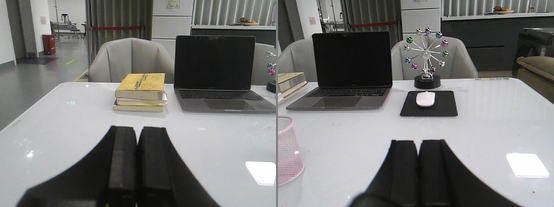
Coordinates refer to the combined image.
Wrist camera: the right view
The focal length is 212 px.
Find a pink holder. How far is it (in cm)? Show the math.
Pixel: (287, 149)
Endpoints: (291, 118), (291, 180)
Apparent size = 180 - 118 = 62 px
Actual size ≈ 11.1 cm
Depth = focal length × actual size / apparent size = 212 × 11.1 / 62 = 38.0 cm
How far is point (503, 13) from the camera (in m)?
2.961
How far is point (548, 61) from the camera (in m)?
1.322
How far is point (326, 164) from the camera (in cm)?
42.0
